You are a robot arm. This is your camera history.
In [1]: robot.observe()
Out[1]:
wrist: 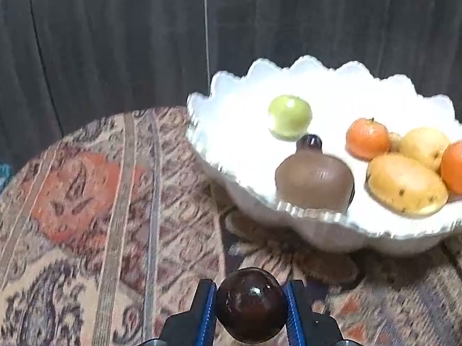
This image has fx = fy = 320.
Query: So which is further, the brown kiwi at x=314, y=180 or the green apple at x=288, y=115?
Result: I'd go with the green apple.
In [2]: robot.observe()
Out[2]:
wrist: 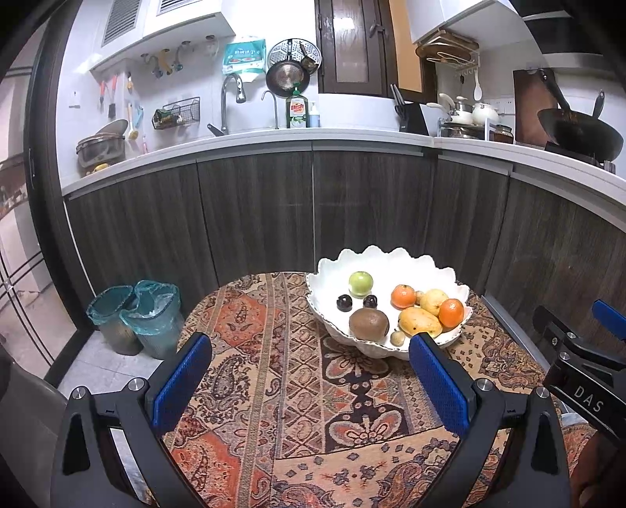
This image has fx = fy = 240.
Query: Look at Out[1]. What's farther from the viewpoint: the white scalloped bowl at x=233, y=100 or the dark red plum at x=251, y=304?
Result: That would be the white scalloped bowl.
